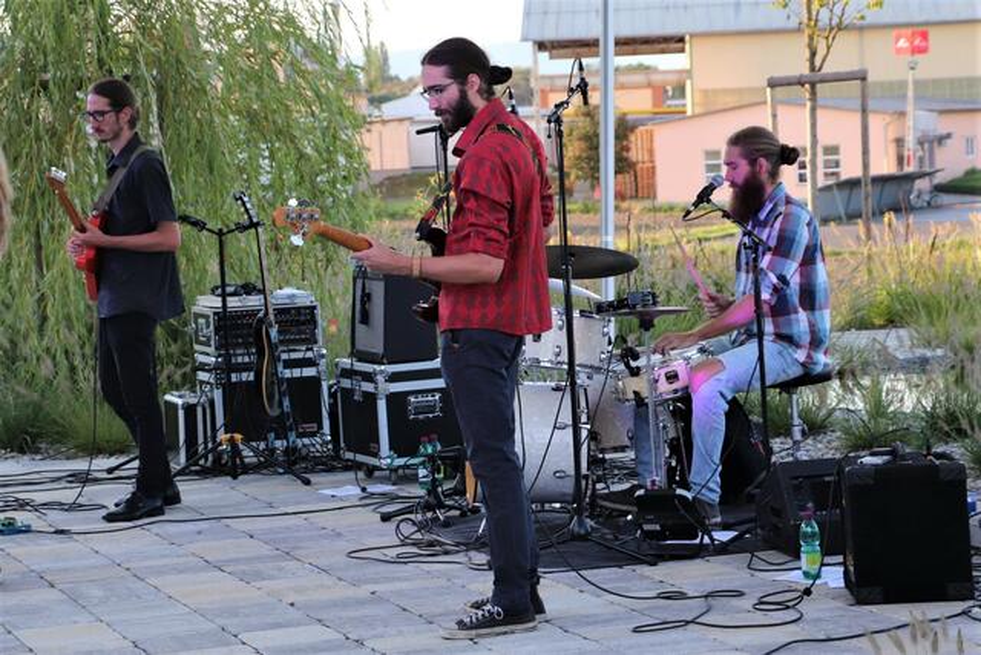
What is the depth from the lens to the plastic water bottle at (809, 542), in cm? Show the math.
Opposite edges: (808, 504), (813, 581)
True span across the line of sight ≈ 25.4 cm
Apparent span = √((813 − 808)² + (581 − 504)²) = 77 px
Focal length ≈ 2320 px
Distance from the camera = focal length × true span ÷ apparent span = 2320 × 25.4 ÷ 77 = 765.3 cm
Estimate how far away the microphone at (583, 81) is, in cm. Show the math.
Opposite edges: (582, 62), (584, 106)
True span across the line of sight ≈ 15.9 cm
Apparent span = √((584 − 582)² + (106 − 62)²) = 44 px
Distance from the camera = focal length × true span ÷ apparent span = 2320 × 15.9 ÷ 44 = 838.4 cm
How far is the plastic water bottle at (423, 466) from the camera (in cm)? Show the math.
Opposite edges: (426, 435), (423, 490)
True span across the line of sight ≈ 23.5 cm
Apparent span = √((426 − 423)² + (490 − 435)²) = 55 px
Distance from the camera = focal length × true span ÷ apparent span = 2320 × 23.5 ÷ 55 = 991.3 cm
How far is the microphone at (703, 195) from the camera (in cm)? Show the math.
Opposite edges: (681, 217), (730, 217)
True span across the line of sight ≈ 17.9 cm
Apparent span = 730 − 681 = 49 px
Distance from the camera = focal length × true span ÷ apparent span = 2320 × 17.9 ÷ 49 = 847.5 cm
